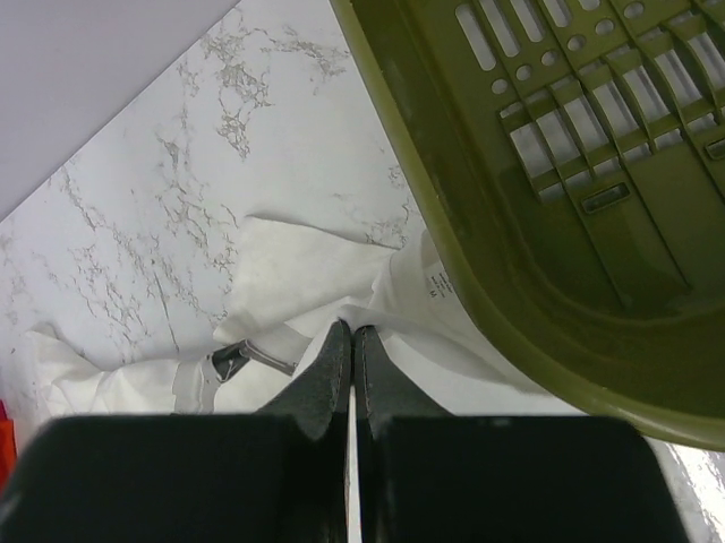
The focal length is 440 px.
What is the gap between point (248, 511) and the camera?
0.030 metres

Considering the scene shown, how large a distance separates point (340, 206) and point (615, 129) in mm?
193

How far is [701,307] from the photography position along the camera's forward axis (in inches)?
8.86

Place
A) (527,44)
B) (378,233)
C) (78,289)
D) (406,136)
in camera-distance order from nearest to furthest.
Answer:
(406,136), (527,44), (378,233), (78,289)

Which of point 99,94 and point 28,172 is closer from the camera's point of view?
point 99,94

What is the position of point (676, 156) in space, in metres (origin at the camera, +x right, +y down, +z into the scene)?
(0.170, -0.062, 0.235)

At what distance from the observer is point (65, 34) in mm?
374

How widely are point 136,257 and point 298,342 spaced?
0.786 feet

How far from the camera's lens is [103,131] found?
49.2 cm

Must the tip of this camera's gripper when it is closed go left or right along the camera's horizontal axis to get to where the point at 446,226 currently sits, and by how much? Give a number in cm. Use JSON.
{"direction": "right", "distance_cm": 2.8}

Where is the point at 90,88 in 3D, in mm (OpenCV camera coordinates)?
(-270, -184, 437)

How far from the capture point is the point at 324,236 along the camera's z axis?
14.00 inches

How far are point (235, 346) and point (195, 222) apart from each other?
5.52 inches

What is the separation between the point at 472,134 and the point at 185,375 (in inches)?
11.34

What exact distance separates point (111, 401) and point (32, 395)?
21.8 cm

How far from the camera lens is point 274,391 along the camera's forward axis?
349 millimetres

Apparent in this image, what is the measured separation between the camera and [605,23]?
255 millimetres

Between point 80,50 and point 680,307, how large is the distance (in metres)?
0.500

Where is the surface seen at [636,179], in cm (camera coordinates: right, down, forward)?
(15.2, -5.2, 24.2)

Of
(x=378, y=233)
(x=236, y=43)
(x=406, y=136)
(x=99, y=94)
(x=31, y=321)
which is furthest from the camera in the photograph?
(x=31, y=321)

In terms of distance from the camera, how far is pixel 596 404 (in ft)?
0.383

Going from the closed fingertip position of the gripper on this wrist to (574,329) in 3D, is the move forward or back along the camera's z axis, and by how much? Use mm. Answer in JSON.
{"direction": "forward", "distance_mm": 76}

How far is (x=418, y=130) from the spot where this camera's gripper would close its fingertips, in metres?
0.078

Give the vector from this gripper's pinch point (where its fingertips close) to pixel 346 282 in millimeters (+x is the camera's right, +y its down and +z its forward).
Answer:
(-9, -13, 198)

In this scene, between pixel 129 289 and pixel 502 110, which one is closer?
pixel 502 110

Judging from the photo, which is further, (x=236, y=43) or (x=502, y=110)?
(x=236, y=43)

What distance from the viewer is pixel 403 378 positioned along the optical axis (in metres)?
0.097
